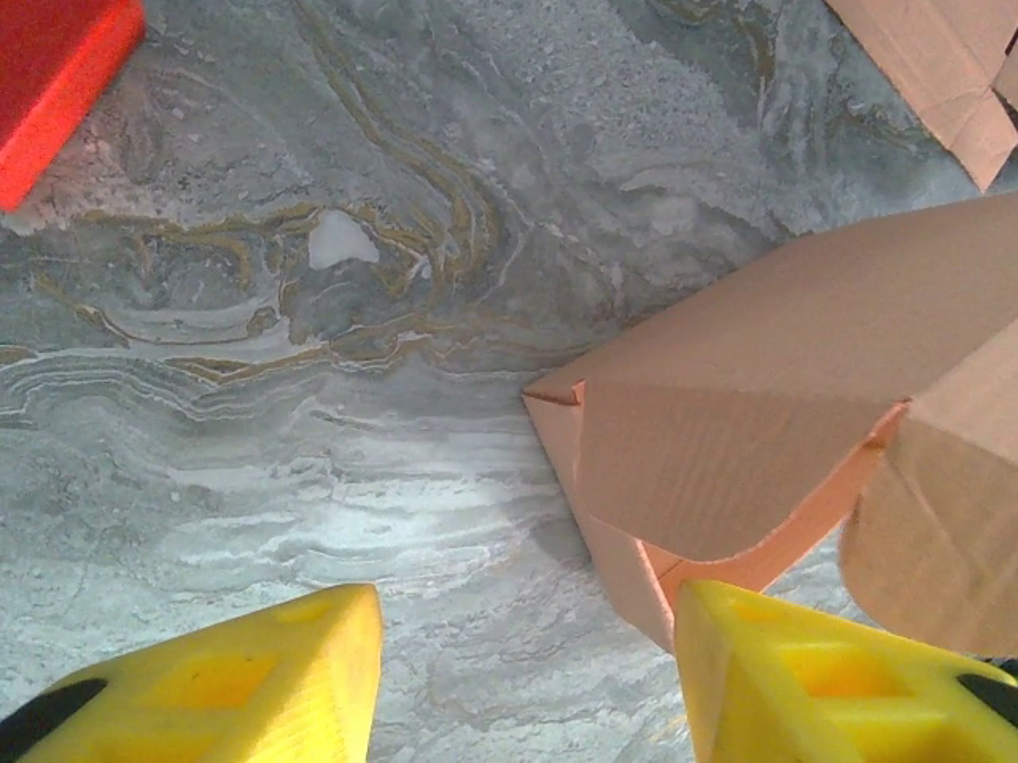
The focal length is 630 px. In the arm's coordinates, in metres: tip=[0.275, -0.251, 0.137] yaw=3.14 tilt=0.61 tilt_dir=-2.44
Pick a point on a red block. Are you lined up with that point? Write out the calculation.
Red block: pixel (66, 48)
Spot straight below the gripper: (348, 469)
Gap right in the image ≈ -0.065 m
Gap up in the image ≈ 0.106 m
Image right, in the arm's axes = (cos(yaw), sin(yaw)) = (cos(3.14), sin(3.14)) = (-1.000, 0.002)
Image up, in the arm's axes = (-sin(yaw), cos(yaw)) = (-0.002, -1.000)
Move = gap right × image right + gap up × image up = -0.065 × (-1.000, 0.002) + 0.106 × (-0.002, -1.000) = (0.065, -0.106) m
Target = tip + move = (0.275, -0.251) + (0.065, -0.106) = (0.340, -0.357) m
Length of the move = √(0.065² + (-0.106)²) = 0.124 m
Lined up (within 0.02 m)? 0.124 ≥ 0.02, so no
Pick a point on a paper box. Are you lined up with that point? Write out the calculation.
Paper box: pixel (716, 437)
Spot straight below the gripper: (348, 469)
Gap right in the image ≈ 0.060 m
Gap up in the image ≈ 0.019 m
Image right, in the arm's axes = (cos(yaw), sin(yaw)) = (cos(3.14), sin(3.14)) = (-1.000, 0.002)
Image up, in the arm's axes = (-sin(yaw), cos(yaw)) = (-0.002, -1.000)
Move = gap right × image right + gap up × image up = 0.060 × (-1.000, 0.002) + 0.019 × (-0.002, -1.000) = (-0.060, -0.019) m
Target = tip + move = (0.275, -0.251) + (-0.060, -0.019) = (0.215, -0.270) m
Length of the move = √((-0.060)² + (-0.019)²) = 0.063 m
Lined up (within 0.02 m)? 0.063 ≥ 0.02, so no
